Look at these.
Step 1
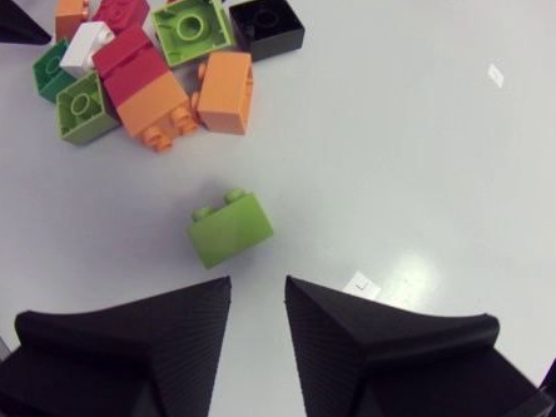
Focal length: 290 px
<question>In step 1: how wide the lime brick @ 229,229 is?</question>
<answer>19mm</answer>
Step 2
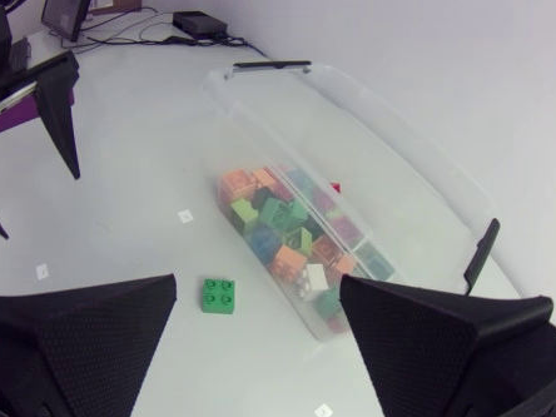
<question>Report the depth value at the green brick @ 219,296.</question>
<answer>275mm</answer>
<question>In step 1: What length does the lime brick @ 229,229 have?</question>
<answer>31mm</answer>
